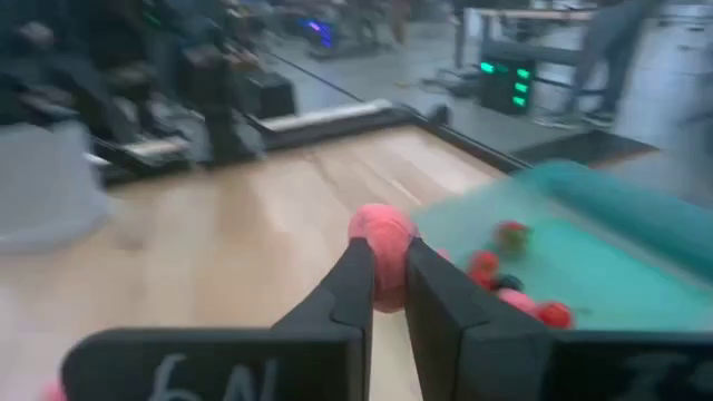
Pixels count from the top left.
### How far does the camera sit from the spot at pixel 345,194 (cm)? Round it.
50

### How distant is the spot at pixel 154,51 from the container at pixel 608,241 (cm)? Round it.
51

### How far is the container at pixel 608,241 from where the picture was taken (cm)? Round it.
38

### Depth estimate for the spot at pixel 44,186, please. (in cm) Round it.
42

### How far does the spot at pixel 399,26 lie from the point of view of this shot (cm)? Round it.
512

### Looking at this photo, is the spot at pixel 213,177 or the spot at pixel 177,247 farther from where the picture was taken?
spot at pixel 213,177

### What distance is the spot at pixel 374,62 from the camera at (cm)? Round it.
492

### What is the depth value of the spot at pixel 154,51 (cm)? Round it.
35

